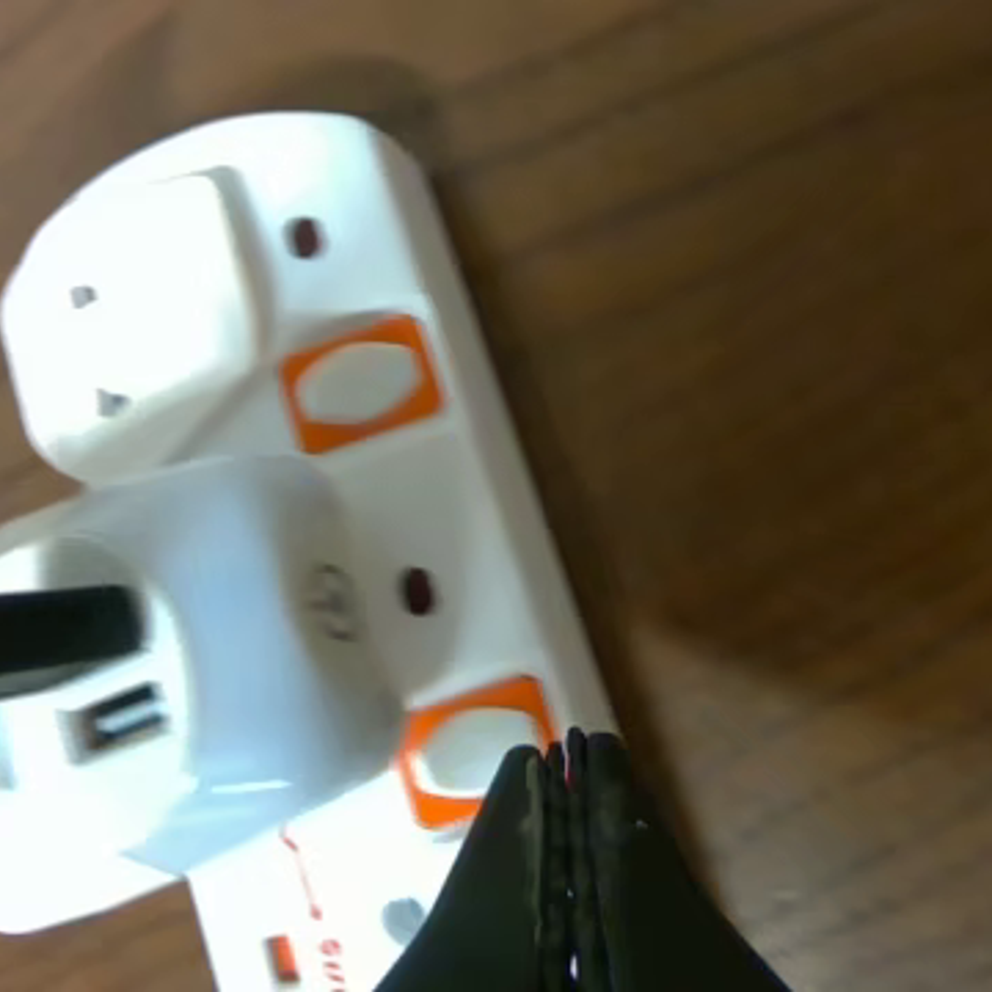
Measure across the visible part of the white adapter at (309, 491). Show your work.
True size: about 12.1 cm
Opposite edges: (196, 906), (403, 151)
Size in the image = sqrt((403 - 196)^2 + (906 - 151)^2) = 783 px
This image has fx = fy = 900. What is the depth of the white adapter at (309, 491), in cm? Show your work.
Depth = focal length * true size / size in the image = 900 * 12.1 / 783 = 13.9 cm
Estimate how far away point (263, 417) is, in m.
0.132
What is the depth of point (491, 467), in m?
0.130
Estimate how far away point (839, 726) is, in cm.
12.7
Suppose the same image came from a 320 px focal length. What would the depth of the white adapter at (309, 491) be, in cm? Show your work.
Depth = focal length * true size / size in the image = 320 * 12.1 / 783 = 4.9 cm
